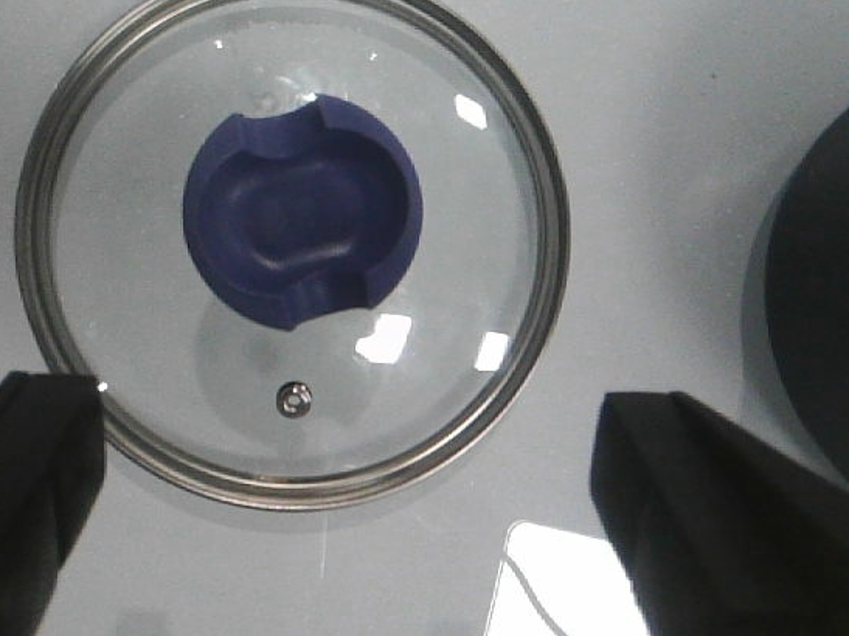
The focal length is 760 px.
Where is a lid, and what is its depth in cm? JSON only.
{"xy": [292, 231], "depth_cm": 20.2}
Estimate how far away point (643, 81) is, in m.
0.26
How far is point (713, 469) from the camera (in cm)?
8.8
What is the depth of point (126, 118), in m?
0.25
